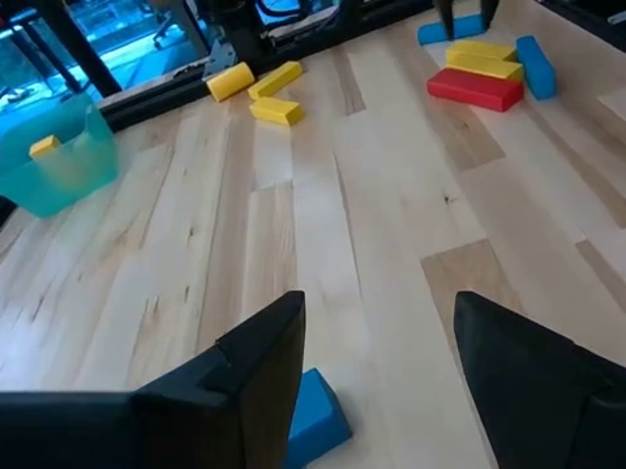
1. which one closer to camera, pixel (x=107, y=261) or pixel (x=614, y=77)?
Pixel (x=614, y=77)
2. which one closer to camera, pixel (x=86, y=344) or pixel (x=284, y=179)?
Pixel (x=86, y=344)
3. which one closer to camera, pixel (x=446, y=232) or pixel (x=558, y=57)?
Pixel (x=446, y=232)
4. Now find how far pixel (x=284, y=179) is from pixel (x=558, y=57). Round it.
29 cm
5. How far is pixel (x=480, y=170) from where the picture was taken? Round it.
32 cm
